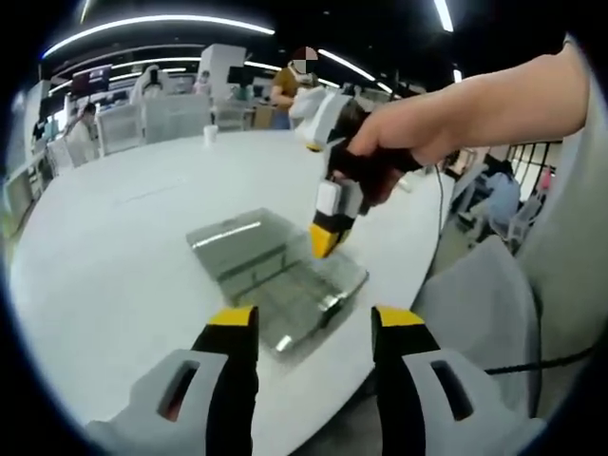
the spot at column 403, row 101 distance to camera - 14.8 cm
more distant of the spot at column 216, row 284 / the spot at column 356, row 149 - the spot at column 216, row 284
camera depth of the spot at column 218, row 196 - 43.8 cm
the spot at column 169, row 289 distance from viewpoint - 21.6 cm
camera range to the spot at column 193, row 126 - 97.4 cm
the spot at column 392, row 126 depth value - 15.3 cm
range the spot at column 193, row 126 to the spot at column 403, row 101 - 124.5 cm
